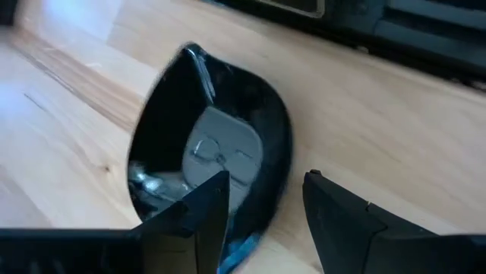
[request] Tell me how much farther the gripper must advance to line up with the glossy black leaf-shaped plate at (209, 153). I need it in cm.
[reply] 1.4 cm along the approach axis.
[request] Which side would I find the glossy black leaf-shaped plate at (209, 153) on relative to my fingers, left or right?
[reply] That's left.
